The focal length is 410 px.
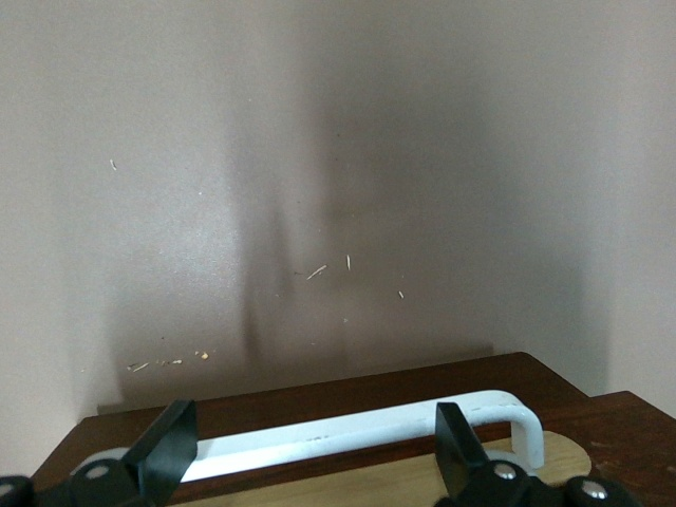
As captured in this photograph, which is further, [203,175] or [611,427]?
[203,175]

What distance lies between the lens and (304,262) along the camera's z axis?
292 mm

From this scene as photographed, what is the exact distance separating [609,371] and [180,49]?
16.26 inches

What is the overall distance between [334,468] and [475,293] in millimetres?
177

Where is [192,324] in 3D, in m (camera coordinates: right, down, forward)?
(-0.105, 0.047, 0.288)

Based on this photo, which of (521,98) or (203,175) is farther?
(521,98)

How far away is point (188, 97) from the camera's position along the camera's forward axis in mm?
260

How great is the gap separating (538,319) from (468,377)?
0.279 feet

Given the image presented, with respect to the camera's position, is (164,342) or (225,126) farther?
(164,342)

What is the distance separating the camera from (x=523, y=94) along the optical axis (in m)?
0.29

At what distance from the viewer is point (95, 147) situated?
257 mm

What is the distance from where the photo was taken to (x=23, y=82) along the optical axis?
0.24m

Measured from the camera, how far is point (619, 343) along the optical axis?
344mm

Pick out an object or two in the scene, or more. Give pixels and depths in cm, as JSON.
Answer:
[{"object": "handle", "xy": [359, 433], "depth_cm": 16.8}]

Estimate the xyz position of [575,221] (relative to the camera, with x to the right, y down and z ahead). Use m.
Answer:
(0.182, -0.029, 0.317)

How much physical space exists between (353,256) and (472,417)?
147 mm

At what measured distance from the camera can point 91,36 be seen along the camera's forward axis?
24.5cm

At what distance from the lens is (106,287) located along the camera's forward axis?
0.27 meters
